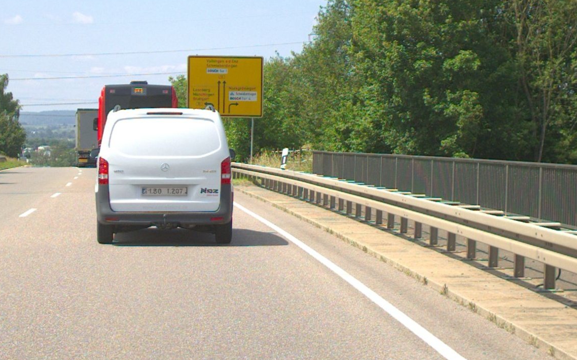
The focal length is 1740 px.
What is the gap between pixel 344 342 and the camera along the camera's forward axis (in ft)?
41.6

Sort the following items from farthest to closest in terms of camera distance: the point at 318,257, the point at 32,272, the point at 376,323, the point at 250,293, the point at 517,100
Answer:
the point at 517,100 > the point at 318,257 > the point at 32,272 > the point at 250,293 > the point at 376,323

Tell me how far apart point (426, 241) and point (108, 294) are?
797 cm

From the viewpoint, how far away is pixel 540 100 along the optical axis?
51886mm

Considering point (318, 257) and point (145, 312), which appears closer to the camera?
point (145, 312)

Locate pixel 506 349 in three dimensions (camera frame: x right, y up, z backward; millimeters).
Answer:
(1530, -1187, -12302)

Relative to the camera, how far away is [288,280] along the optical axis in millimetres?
18030

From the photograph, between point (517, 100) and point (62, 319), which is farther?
point (517, 100)

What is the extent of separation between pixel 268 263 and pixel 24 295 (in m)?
4.56

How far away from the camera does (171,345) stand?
1241 centimetres

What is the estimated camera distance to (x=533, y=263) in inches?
679

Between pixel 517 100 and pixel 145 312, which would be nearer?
pixel 145 312

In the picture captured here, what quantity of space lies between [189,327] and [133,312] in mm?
1252

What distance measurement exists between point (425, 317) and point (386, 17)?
39525 mm

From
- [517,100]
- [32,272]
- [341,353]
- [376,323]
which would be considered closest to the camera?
[341,353]

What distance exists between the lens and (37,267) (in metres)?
19.6

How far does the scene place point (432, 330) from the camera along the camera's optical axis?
13434 mm

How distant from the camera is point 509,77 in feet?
171

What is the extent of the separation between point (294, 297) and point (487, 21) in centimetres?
3565

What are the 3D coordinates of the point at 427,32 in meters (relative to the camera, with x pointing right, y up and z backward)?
(4.06, 4.29, -51.10)

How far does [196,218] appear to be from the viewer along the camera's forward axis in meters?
22.5

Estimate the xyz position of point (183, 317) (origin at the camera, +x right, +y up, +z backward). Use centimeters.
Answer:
(-87, -113, -1425)

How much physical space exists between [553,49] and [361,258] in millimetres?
34173
